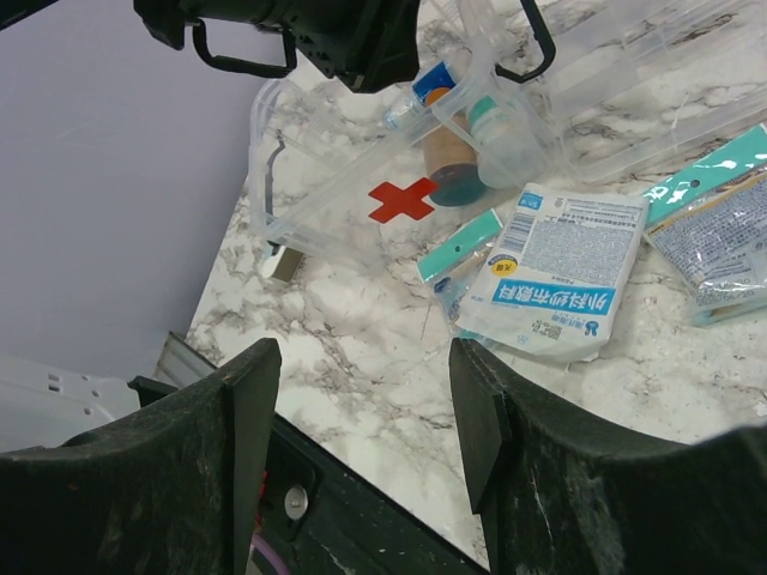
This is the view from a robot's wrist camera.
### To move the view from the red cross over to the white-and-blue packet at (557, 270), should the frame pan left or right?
right

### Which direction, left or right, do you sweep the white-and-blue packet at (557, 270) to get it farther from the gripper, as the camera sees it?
right

